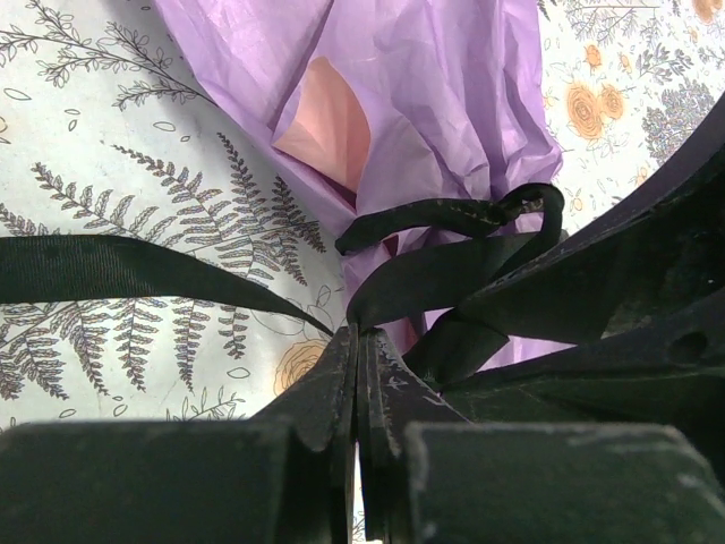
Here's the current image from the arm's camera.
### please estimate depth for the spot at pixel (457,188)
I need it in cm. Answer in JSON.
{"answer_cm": 21}

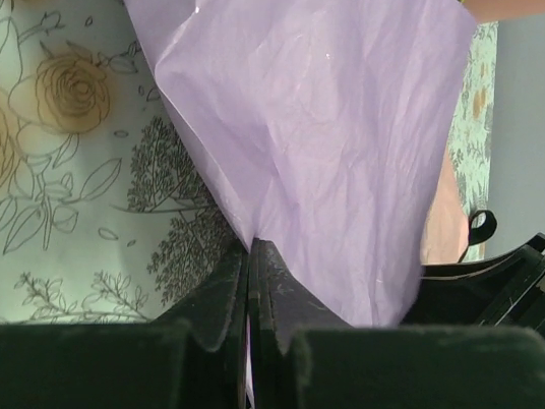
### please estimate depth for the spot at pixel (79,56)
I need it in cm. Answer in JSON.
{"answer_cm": 14}

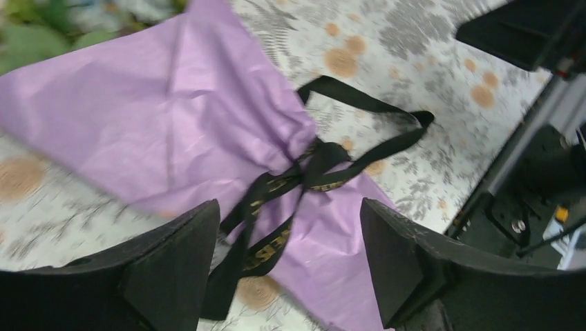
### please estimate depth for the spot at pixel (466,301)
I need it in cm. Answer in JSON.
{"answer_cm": 6}

